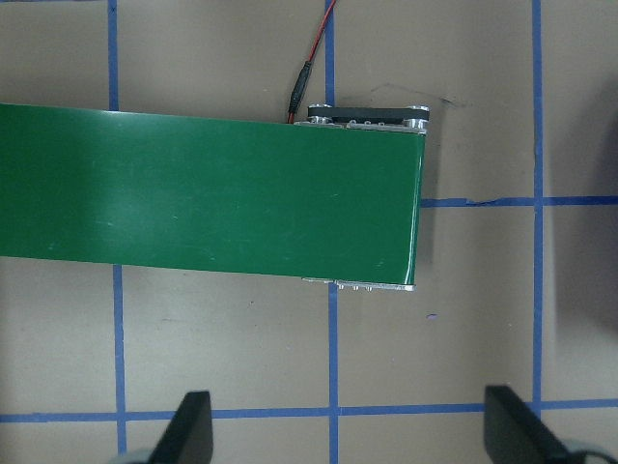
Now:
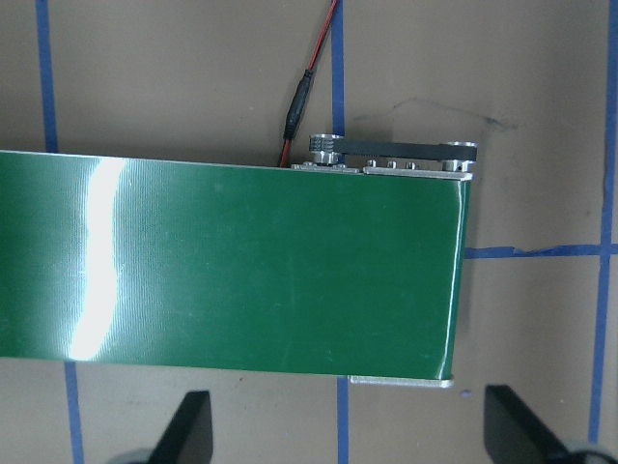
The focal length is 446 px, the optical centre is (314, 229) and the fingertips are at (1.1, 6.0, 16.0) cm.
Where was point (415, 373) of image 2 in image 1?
[386, 278]
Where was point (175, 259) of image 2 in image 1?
[201, 186]
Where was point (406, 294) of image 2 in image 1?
[377, 217]
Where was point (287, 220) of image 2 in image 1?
[288, 161]
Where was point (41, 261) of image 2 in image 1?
[96, 185]
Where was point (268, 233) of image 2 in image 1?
[274, 170]
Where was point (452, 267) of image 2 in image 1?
[412, 198]
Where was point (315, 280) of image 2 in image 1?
[308, 205]
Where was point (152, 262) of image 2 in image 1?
[183, 187]
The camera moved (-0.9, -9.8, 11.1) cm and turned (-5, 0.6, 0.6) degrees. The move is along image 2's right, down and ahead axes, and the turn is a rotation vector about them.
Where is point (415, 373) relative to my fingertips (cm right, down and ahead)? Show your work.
Match in image 1: (386, 278)
Lens distortion: small
With the camera's turn undone = (386, 278) rotated by (5, -0.6, -0.6) degrees = (381, 238)
Parallax in y = 238 - 373 = -135 px
Pixels from centre = 238 - 229 = 9 px
Depth = (focal length * move down - pixels from centre * move ahead) / parallax = (446 * (-9.8) - 9 * 11.1) / (-135) = (-4370.8 - 99.9) / (-135) = -4470.7 / (-135) = 33.1 cm
Right of the camera = (x - centre x) * depth / focal length = (415 - 314) * 33.1 / 446 = 7.5 cm
Down from the camera = (y - centre y) * depth / focal length = (373 - 229) * 33.1 / 446 = 10.7 cm
Offset = (right, down, depth) - fingertips = (7.5, 10.7, 33.1) - (1.1, 6.0, 16.0) = (6.4, 4.7, 17.1) cm
Between the fingers? no
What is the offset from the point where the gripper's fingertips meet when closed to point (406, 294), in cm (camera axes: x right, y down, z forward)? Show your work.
Match in image 1: (377, 217)
Lens distortion: small
With the camera's turn undone = (377, 217) rotated by (5, -0.6, -0.6) degrees = (372, 177)
Parallax in y = 177 - 294 = -117 px
Pixels from centre = 177 - 229 = -52 px
Depth = (focal length * move down - pixels from centre * move ahead) / parallax = (446 * (-9.8) - (-52) * 11.1) / (-117) = (-4370.8 - (-577.2)) / (-117) = -3793.6 / (-117) = 32.4 cm
Right of the camera = (x - centre x) * depth / focal length = (406 - 314) * 32.4 / 446 = 6.7 cm
Down from the camera = (y - centre y) * depth / focal length = (294 - 229) * 32.4 / 446 = 4.7 cm
Offset = (right, down, depth) - fingertips = (6.7, 4.7, 32.4) - (1.1, 6.0, 16.0) = (5.6, -1.3, 16.4) cm
Between the fingers? no
